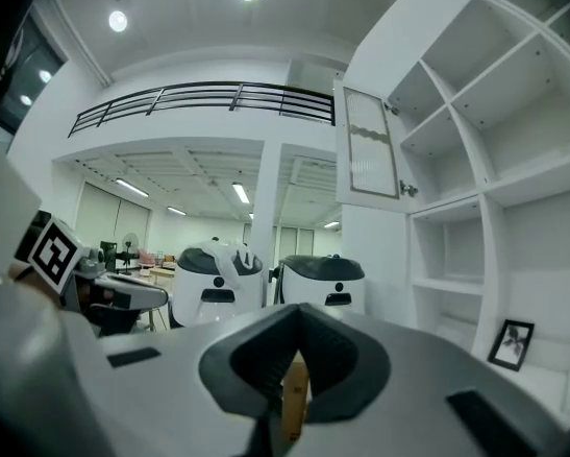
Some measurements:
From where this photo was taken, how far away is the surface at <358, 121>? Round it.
approximately 54 cm
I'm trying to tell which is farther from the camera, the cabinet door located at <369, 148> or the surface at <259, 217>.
the surface at <259, 217>
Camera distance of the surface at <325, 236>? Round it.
approximately 563 cm
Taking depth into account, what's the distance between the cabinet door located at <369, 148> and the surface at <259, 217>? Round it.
approximately 129 cm
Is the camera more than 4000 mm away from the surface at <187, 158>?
nope
